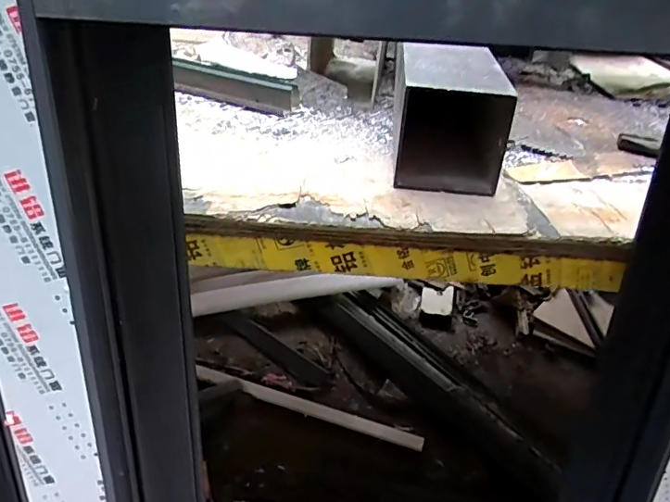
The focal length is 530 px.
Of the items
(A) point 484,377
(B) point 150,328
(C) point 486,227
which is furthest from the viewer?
(A) point 484,377

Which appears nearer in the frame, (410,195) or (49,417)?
(49,417)

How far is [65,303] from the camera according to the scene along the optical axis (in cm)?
23.2

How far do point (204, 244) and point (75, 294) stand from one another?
14.5cm

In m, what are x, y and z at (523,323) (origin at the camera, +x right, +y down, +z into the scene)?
(0.467, 0.180, 1.286)

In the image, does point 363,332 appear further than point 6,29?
Yes

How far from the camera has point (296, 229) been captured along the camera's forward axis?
35.1cm

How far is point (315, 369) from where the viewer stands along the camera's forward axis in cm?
116.8

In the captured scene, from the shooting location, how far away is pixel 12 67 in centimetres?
19.5

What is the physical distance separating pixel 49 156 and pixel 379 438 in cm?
93.3

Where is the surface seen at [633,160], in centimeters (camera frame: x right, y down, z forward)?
(28.6, -8.7, 49.1)

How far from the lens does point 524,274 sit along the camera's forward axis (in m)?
0.368

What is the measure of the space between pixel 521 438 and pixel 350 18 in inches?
39.70

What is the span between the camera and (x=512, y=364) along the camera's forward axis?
1186 millimetres

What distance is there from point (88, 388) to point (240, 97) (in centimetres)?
41.0

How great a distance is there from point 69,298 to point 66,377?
42 millimetres

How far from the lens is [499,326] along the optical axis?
1.292m

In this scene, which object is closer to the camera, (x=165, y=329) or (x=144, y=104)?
(x=144, y=104)

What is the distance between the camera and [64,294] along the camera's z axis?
23.1cm

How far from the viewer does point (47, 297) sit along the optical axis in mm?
231

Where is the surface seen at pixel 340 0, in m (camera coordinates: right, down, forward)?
(0.002, -0.085, 0.180)

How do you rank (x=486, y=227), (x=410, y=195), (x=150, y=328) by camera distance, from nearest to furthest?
(x=150, y=328), (x=486, y=227), (x=410, y=195)

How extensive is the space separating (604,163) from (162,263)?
39.8 cm
